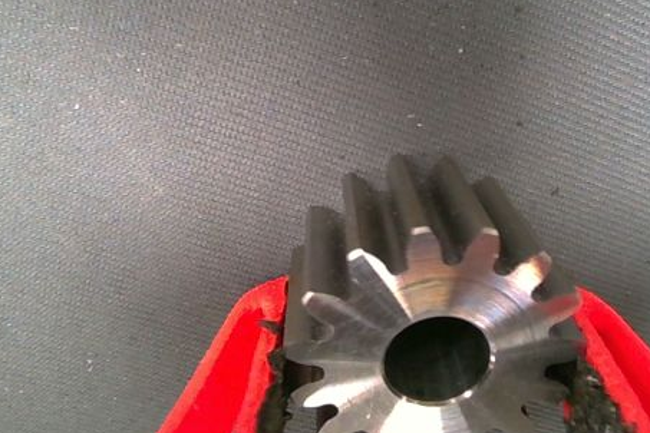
### Not the length, the width: how wide is the small bright silver smaller gear?
A) 8.6 centimeters B) 3.9 centimeters
B

### Could you estimate how far the small bright silver smaller gear is from the camera?
A) 7.1 centimeters B) 3.6 centimeters
A

